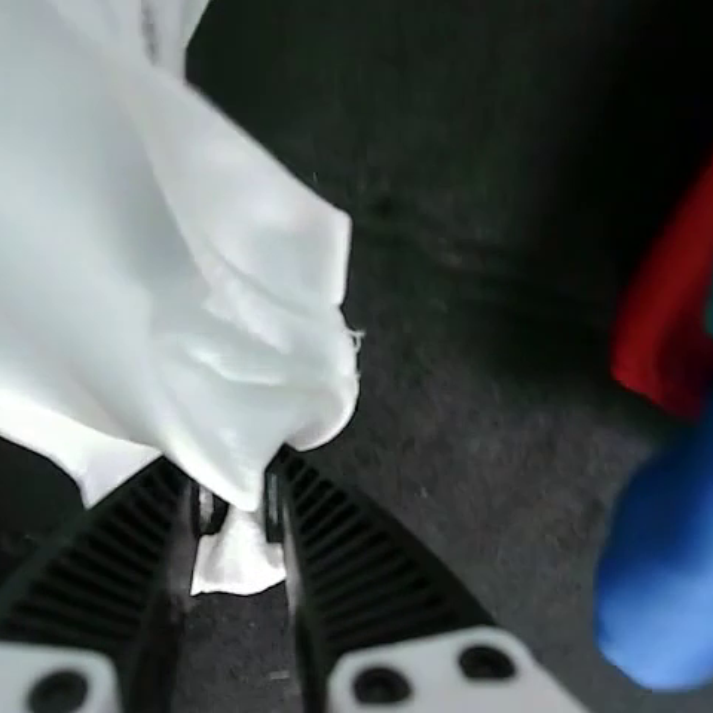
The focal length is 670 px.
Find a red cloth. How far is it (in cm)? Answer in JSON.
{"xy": [673, 297], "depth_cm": 14.5}
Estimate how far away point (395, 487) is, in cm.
19.8
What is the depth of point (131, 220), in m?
0.143
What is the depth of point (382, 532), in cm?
10.1
